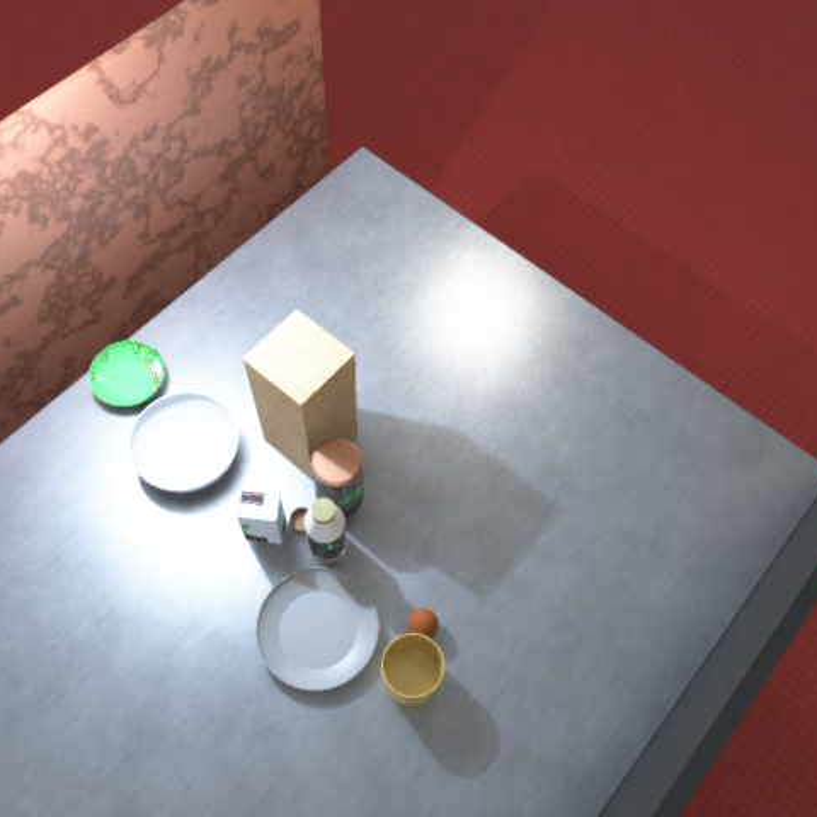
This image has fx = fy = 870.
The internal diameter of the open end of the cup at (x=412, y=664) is 7.2 centimetres.
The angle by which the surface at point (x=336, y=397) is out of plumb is 0 degrees.
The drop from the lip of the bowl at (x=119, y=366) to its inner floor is 2.4 centimetres.
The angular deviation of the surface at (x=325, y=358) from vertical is 90 degrees.
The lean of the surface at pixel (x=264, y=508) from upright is 90 degrees.
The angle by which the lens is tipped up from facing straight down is 27 degrees.
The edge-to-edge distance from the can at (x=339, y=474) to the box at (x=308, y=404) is 1.0 centimetres.
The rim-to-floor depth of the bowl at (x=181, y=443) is 4.0 centimetres.
